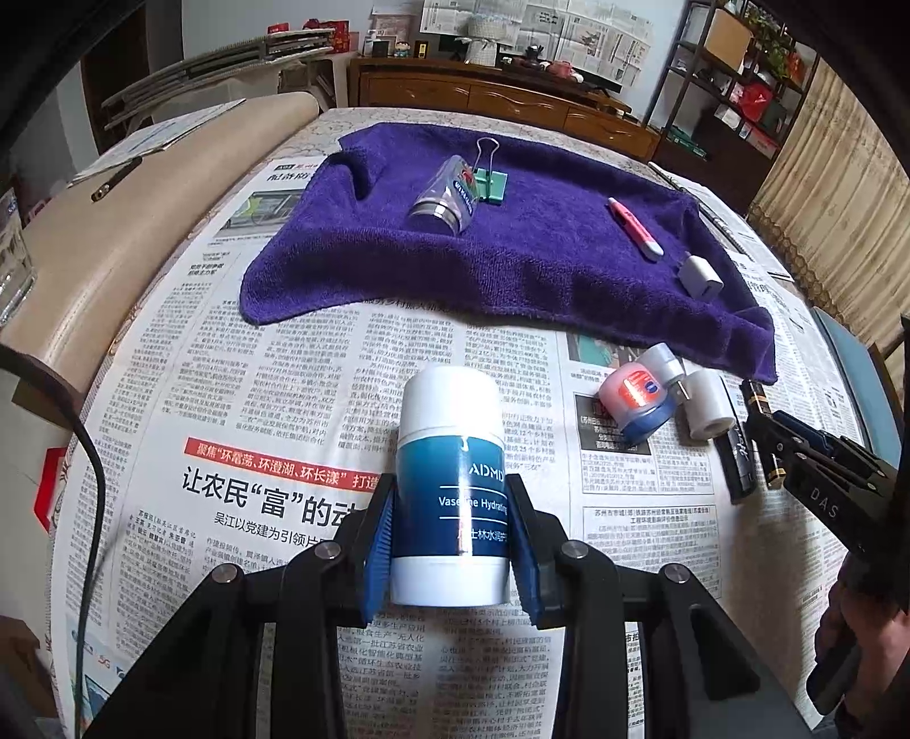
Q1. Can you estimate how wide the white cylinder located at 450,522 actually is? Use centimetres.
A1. 3.0 centimetres

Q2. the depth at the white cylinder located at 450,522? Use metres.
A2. 0.085 metres

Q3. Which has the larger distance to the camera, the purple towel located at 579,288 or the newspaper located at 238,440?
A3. the purple towel

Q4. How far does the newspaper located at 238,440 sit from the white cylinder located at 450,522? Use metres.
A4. 0.102 metres

